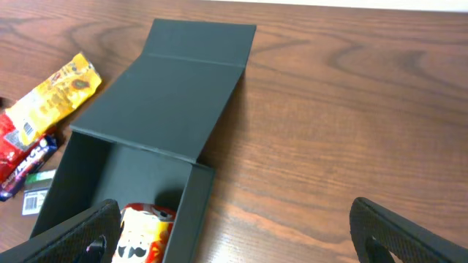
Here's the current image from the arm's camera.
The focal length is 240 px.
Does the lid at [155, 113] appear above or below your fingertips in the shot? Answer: above
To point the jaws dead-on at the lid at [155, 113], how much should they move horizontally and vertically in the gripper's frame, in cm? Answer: 11 left and 4 down
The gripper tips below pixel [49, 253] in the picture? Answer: no
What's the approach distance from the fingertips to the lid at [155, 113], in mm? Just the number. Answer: 236
